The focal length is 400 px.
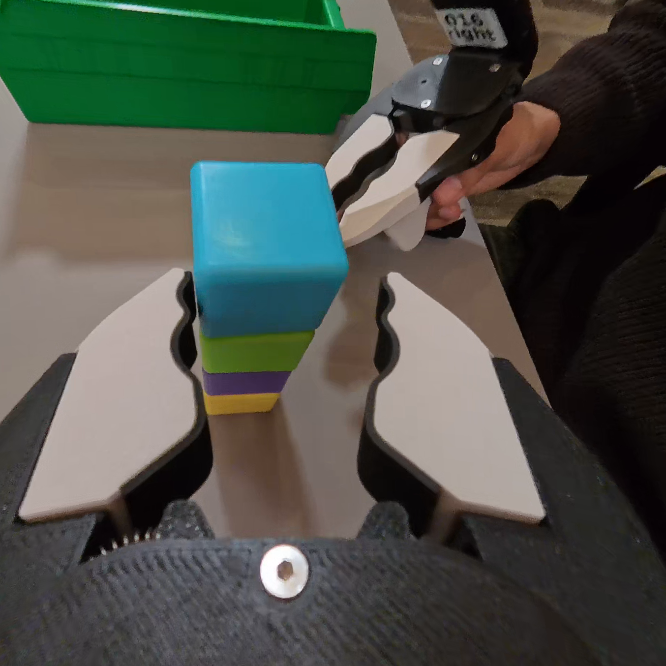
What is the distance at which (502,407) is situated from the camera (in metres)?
0.08

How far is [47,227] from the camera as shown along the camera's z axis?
0.851ft

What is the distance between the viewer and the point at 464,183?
27.1 cm

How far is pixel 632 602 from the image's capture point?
5.8 cm

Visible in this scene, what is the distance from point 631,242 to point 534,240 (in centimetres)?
9.6

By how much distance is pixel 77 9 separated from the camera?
0.716 ft

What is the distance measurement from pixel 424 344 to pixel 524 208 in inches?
18.14

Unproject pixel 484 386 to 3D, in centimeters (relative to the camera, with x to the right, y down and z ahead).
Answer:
(3.0, 1.0, 8.7)

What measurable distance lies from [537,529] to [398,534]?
21 millimetres

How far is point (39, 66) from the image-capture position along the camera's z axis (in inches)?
9.71

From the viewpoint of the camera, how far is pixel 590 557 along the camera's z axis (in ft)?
0.20

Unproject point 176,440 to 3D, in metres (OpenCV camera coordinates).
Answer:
(-0.028, 0.019, 0.069)

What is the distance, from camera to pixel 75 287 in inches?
9.82

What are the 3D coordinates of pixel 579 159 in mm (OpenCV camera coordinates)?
(212, -153, 359)

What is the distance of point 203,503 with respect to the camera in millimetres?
225

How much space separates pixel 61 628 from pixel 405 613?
40mm

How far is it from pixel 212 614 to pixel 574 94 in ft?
1.34
